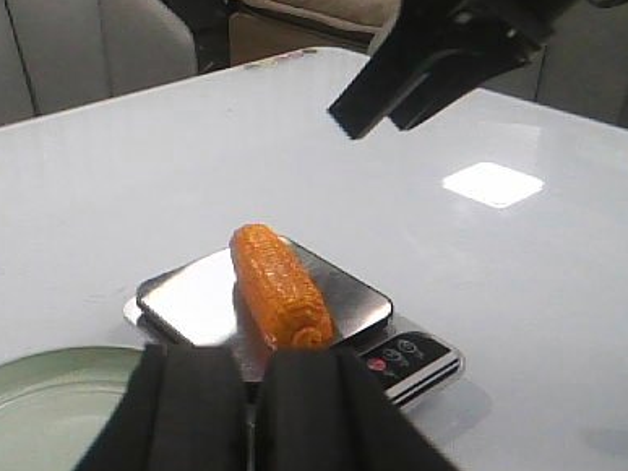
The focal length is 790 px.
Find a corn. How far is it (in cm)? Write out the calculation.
Location: (278, 289)
Edges: (246, 304), (307, 274)
Span in the image = √((307 − 246)² + (304 − 274)²) = 68 px
Real span ≈ 4.3 cm
Distance = focal length × real span ÷ span in the image = 790 × 4.3 ÷ 68 = 50.0 cm
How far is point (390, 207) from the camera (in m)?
0.75
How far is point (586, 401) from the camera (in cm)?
50.7
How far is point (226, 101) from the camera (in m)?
1.00
